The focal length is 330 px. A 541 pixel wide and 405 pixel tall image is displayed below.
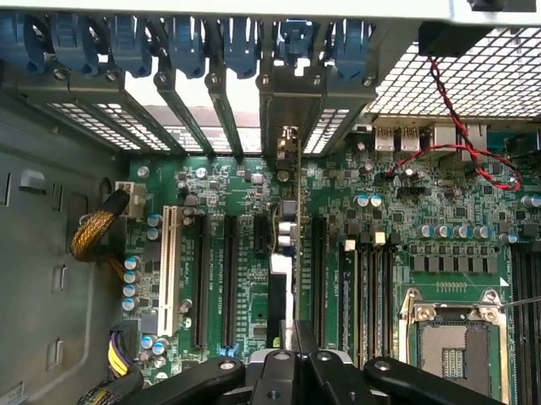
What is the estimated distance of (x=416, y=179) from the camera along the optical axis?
0.237m

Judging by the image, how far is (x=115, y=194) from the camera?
0.613 feet

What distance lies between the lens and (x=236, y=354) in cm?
22.7

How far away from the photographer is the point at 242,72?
12.5 cm

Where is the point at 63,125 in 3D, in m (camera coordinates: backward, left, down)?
(-0.172, 0.107, -0.042)

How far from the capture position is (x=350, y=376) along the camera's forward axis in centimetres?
9.5

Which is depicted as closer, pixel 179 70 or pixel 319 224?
pixel 179 70

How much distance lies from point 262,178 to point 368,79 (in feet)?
0.393

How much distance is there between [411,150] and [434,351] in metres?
0.140

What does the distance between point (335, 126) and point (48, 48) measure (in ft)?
0.421

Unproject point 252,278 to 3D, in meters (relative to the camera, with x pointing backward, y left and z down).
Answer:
(-0.233, 0.012, 0.050)

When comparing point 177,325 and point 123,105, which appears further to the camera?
point 177,325

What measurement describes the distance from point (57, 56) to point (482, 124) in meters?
0.235

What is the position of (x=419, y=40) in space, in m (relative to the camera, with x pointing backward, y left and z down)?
(-0.116, -0.053, -0.059)

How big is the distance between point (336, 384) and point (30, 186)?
15.2cm

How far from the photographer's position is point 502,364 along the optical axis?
0.751ft

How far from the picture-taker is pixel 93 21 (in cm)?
11.8

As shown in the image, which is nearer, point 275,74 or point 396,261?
point 275,74

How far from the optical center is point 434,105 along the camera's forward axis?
191mm

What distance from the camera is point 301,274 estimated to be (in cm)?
23.2

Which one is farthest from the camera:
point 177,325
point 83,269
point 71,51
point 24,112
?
point 177,325

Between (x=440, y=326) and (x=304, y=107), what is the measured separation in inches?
7.28

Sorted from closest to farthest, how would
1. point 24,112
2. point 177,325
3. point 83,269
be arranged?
point 24,112, point 83,269, point 177,325
